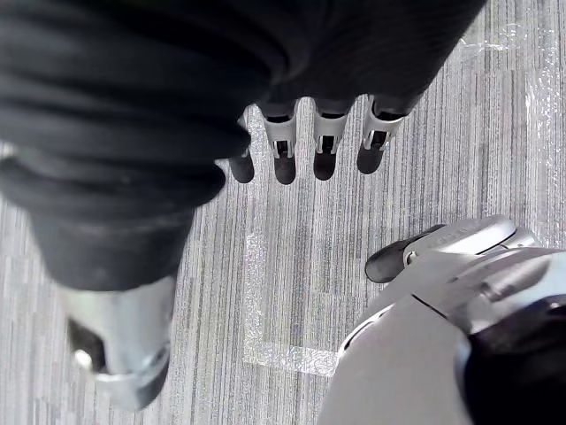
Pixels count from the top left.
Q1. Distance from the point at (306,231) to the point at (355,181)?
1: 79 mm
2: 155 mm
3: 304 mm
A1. 2

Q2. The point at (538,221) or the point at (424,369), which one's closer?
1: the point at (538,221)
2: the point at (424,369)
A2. 2

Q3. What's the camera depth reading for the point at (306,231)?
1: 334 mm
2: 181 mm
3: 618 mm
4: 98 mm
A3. 3

